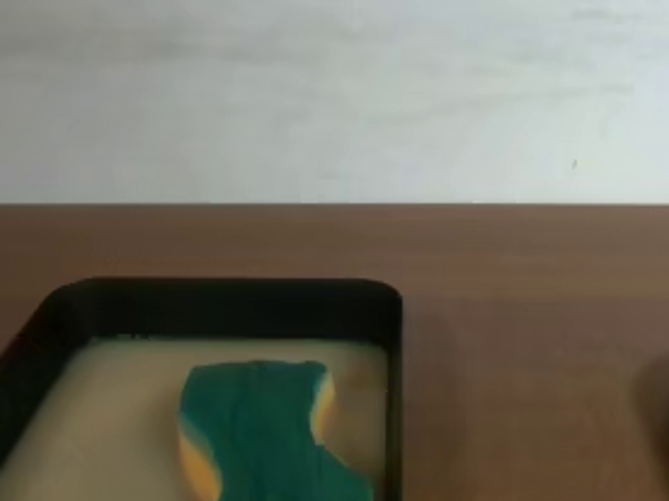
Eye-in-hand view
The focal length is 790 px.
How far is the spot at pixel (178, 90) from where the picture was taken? ~0.612 metres
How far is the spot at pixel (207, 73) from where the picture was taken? ~0.604 metres
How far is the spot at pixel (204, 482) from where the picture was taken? ~0.321 metres
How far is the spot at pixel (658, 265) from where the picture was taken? ~0.522 metres
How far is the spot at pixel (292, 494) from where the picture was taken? ~0.296 metres
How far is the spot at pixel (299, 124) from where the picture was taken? ~0.616 metres
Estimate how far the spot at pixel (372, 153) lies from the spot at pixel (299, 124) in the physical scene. ~0.060 metres
